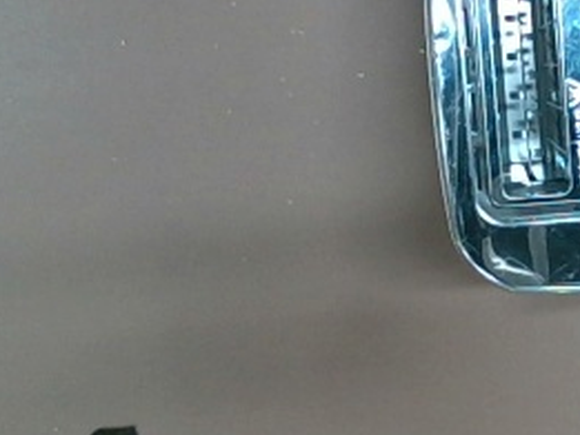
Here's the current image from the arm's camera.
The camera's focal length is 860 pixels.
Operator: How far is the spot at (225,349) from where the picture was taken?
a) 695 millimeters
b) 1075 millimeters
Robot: a
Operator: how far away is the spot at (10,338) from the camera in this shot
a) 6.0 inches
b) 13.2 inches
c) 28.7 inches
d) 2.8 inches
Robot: c
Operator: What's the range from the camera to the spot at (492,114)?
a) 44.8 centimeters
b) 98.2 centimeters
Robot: a
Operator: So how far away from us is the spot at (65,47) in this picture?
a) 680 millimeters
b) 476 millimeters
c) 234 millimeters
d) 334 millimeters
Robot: a
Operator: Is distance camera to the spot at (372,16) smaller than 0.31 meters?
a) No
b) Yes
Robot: a
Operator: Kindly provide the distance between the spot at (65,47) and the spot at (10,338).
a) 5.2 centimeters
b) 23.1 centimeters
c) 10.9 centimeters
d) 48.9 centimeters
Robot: b
